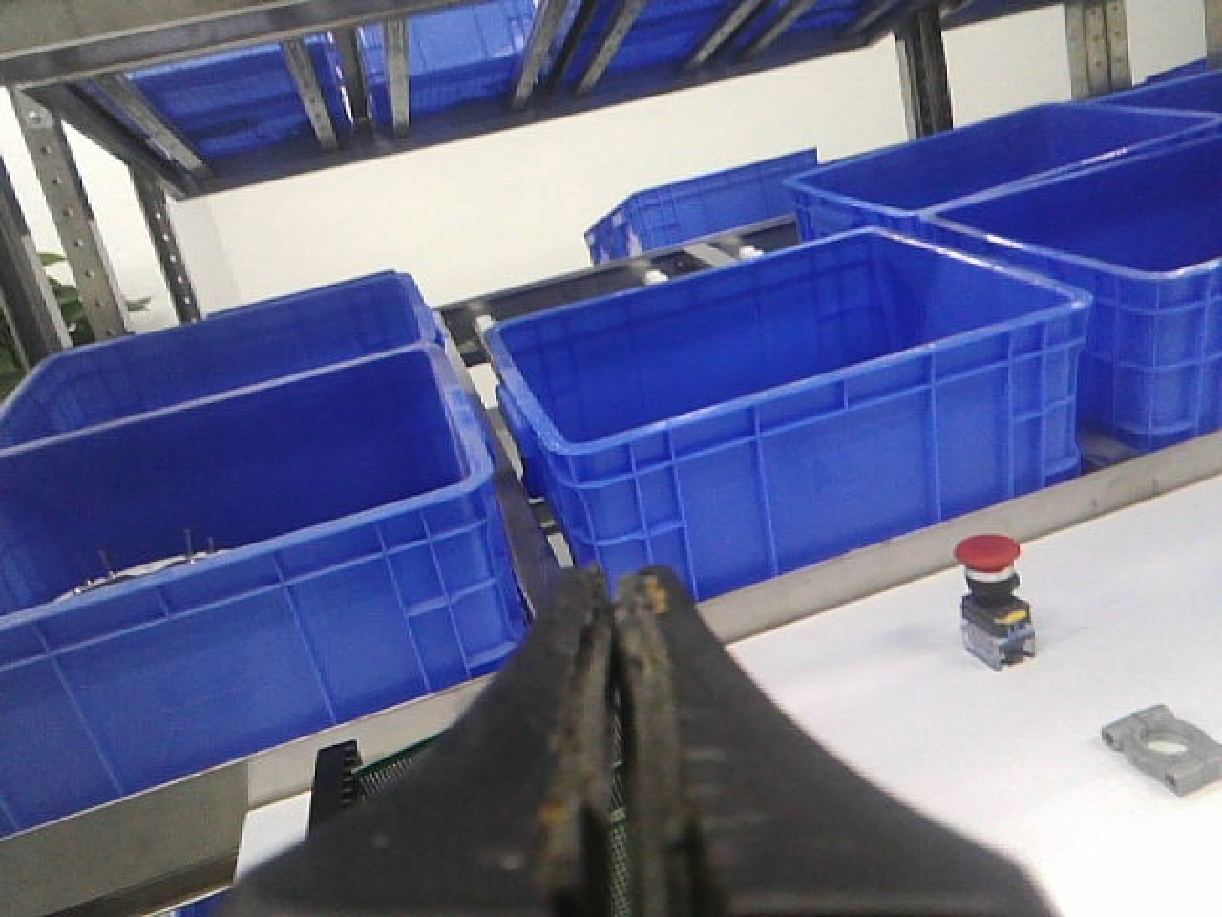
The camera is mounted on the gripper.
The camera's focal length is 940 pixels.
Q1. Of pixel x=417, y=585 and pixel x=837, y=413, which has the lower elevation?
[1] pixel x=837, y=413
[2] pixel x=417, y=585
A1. 2

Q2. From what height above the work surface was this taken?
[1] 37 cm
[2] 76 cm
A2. 1

